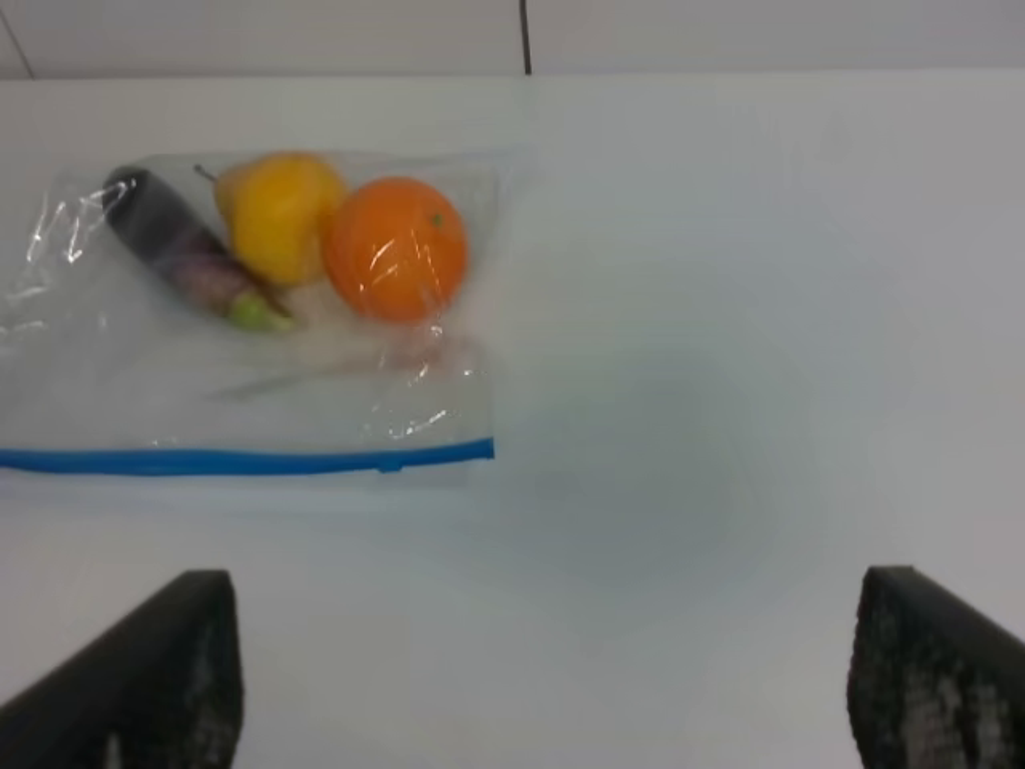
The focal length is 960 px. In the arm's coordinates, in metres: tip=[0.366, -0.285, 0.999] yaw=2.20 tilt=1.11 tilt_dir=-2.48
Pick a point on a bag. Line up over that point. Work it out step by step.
Bag: pixel (241, 367)
Where the gripper would land: below the image
Gap right in the image ≈ -0.168 m
Gap up in the image ≈ 0.297 m
Image right, in the arm's axes = (cos(yaw), sin(yaw)) = (cos(2.20), sin(2.20)) = (-0.589, 0.808)
Image up, in the arm's axes = (-sin(yaw), cos(yaw)) = (-0.808, -0.589)
Move = gap right · image right + gap up · image up = -0.168 · (-0.589, 0.808) + 0.297 · (-0.808, -0.589) = (-0.141, -0.311) m
Goal = tip + move = (0.366, -0.285) + (-0.141, -0.311) = (0.225, -0.596) m
Length of the move = √((-0.141)² + (-0.311)²) = 0.341 m
Lined up to begin with (within 0.02 m)? 0.341 ≥ 0.02, so no
